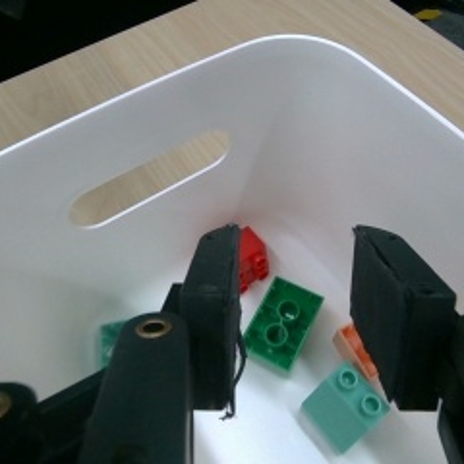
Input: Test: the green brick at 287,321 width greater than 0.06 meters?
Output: no
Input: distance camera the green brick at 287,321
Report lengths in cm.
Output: ~23.6 centimeters
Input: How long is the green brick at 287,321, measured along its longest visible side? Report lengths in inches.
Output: ~1.8 inches
